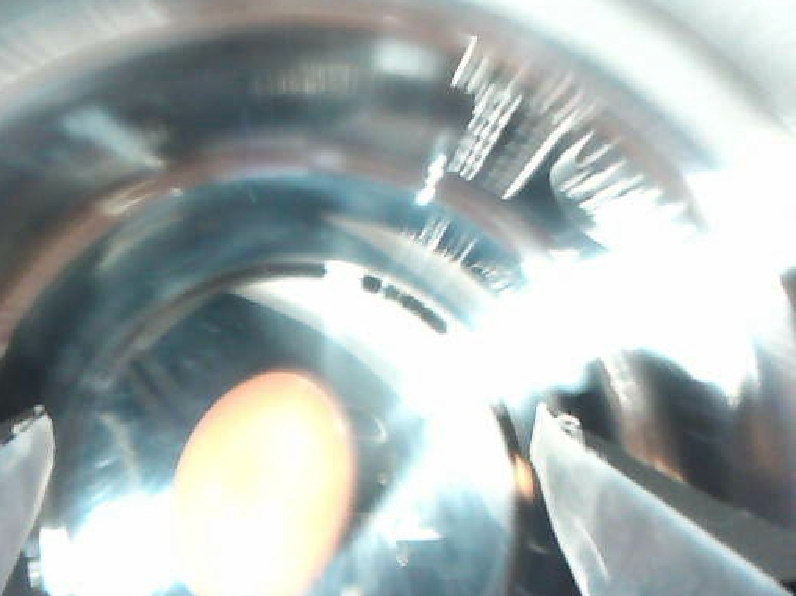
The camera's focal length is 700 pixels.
wrist image vertical delta from the gripper axis to the small brown-orange egg seen at [266, 465] (centimeters; positive means up)	-4.0
end effector lateral offset to the small brown-orange egg seen at [266, 465] (centimeters; positive means right)	-1.1
